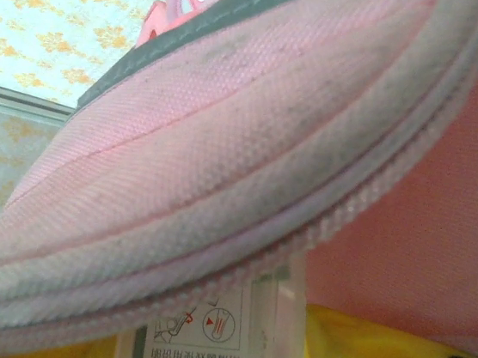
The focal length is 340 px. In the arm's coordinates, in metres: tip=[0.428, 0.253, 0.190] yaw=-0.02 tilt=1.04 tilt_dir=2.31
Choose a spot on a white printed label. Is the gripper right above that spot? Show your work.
White printed label: at (208, 342)
Spot straight below the gripper: (212, 320)
Gap right in the image: about 0.007 m
Gap up in the image: about -0.004 m
Image right, in the arm's axes = (cos(yaw), sin(yaw)) = (cos(-0.02), sin(-0.02)) = (1.000, -0.020)
Image up, in the arm's axes = (-sin(yaw), cos(yaw)) = (0.020, 1.000)
Move = gap right * image right + gap up * image up = 0.007 * (1.000, -0.020) + (-0.004) * (0.020, 1.000) = (0.007, -0.004) m
New position = tip + move = (0.428, 0.253) + (0.007, -0.004) = (0.435, 0.249) m
Length of the move = sqrt(0.007^2 + (-0.004)^2) = 0.008 m
Lined up (within 0.02 m)? 0.008 < 0.02, so yes
